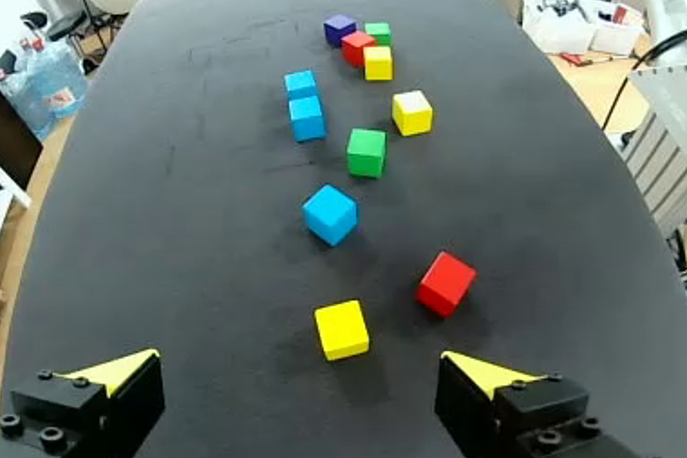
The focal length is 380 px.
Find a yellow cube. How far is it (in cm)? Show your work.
Position in the image: (338, 328)
Edge pixels: (318, 336), (364, 325)
Apparent size = √((364 − 318)² + (336 − 325)²) = 47 px
Actual size ≈ 3.1 cm
Distance from the camera = focal length × actual size ÷ apparent size = 380 × 3.1 ÷ 47 = 25.1 cm
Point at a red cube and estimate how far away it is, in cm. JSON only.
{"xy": [443, 285], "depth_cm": 24.6}
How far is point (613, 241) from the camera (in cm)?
26.1
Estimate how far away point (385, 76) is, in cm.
41.0
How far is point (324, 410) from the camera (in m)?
0.240
